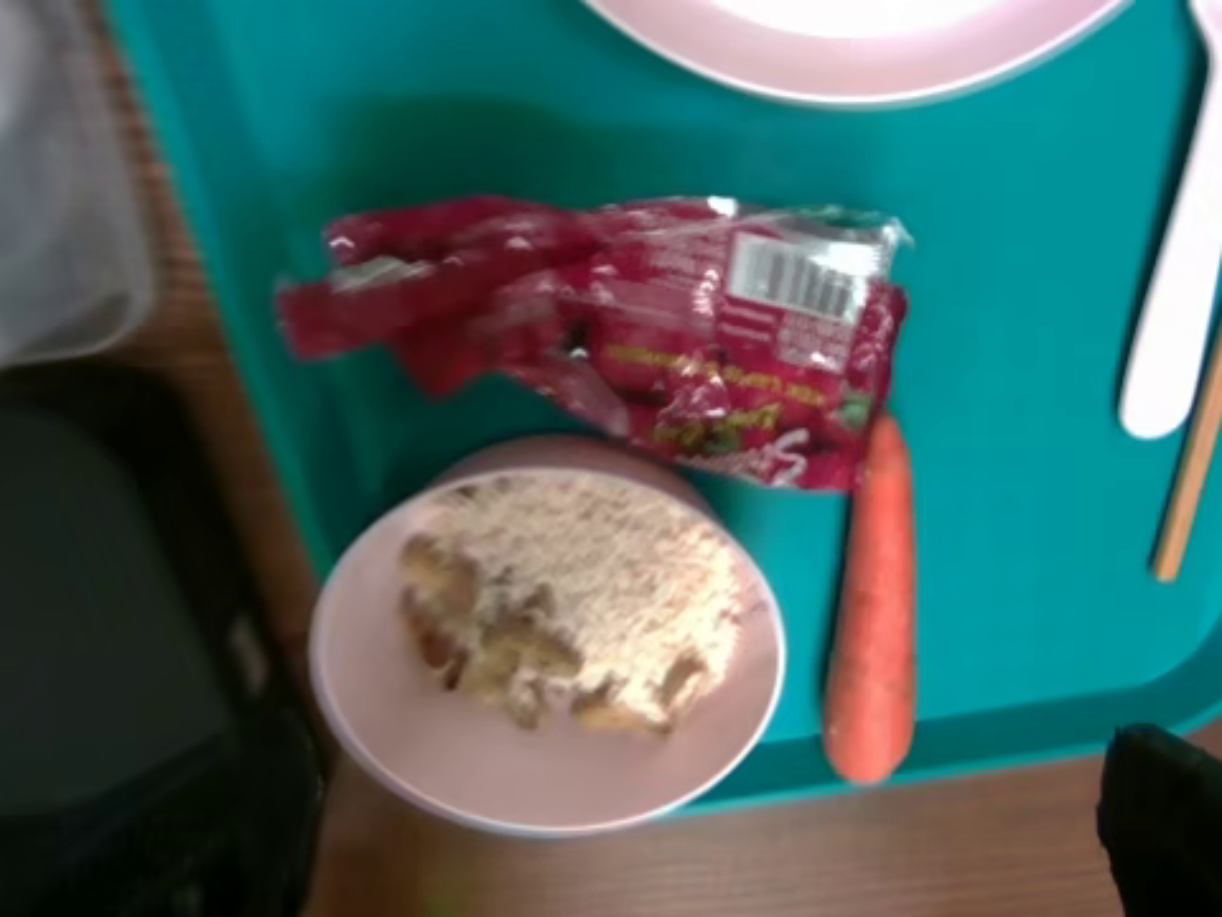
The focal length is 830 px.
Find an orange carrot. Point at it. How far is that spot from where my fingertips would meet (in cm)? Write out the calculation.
Where the fingertips would meet: at (702, 754), depth ≈ 9.5 cm
Orange carrot: at (874, 648), depth ≈ 25.3 cm
Forward = object depth − fingertip depth = 25.3 − 9.5 = 15.8 cm
Right of the fingertips ≈ 5.1 cm
Down from the fingertips ≈ 2.3 cm
Distance = √(forward² + right² + down²) = √(15.8² + 5.1² + 2.3²) = 16.8 cm
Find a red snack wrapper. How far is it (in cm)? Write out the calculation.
Pixel: (693, 314)
Opposite edges: (278, 298), (889, 355)
Size in the image = √((889 − 278)² + (355 − 298)²) = 614 px
Physical size ≈ 14.1 cm
Depth = focal length × physical size ÷ size in the image = 830 × 14.1 ÷ 614 = 19.1 cm
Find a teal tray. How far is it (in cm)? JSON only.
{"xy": [337, 105], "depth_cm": 19.3}
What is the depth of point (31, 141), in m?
0.18
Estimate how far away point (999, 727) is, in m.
0.29
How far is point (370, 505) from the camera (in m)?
0.24
